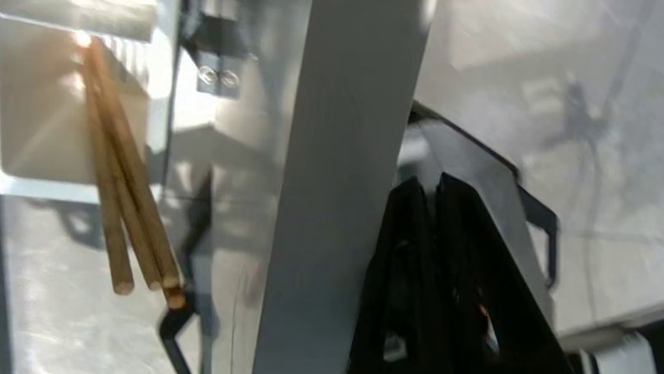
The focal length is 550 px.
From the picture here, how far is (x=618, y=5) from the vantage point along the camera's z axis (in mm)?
892

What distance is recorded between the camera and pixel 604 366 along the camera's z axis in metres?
0.379

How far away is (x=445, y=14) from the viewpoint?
0.873 meters

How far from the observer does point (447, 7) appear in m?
0.868

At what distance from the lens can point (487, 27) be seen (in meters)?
0.888

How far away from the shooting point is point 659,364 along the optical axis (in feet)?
1.256
